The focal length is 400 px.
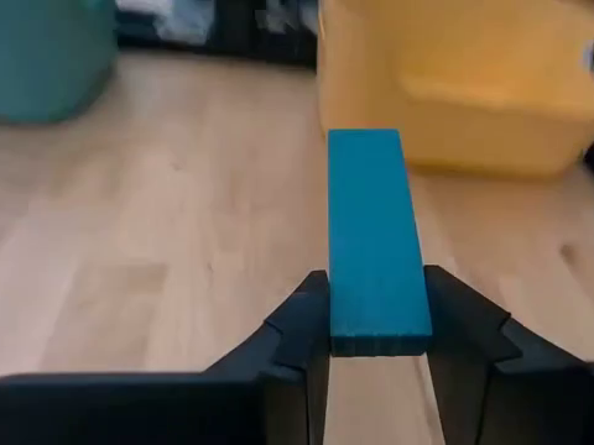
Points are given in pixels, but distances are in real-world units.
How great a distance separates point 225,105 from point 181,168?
10.1cm

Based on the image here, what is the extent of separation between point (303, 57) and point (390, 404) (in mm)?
369

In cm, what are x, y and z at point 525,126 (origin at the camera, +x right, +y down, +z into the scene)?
(18.0, -7.6, 30.3)

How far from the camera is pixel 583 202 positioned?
0.34 metres

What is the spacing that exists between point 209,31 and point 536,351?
0.45 metres

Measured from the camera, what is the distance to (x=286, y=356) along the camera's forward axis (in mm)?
63

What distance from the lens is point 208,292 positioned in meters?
0.23

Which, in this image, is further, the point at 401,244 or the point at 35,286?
the point at 35,286

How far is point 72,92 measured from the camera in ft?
1.08

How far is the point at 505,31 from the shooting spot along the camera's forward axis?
1.321 ft

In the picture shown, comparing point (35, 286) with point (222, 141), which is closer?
point (35, 286)

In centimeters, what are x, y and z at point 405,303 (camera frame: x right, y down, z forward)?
(2.4, 1.8, 8.9)

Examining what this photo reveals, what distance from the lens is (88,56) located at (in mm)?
333

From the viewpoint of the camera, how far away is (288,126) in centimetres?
36.7

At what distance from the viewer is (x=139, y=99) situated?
0.37m

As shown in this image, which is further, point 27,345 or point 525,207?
point 525,207

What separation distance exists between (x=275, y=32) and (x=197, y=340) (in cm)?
35.6

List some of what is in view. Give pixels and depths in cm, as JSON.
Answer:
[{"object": "long flat blue block", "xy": [378, 241], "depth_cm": 9.9}]
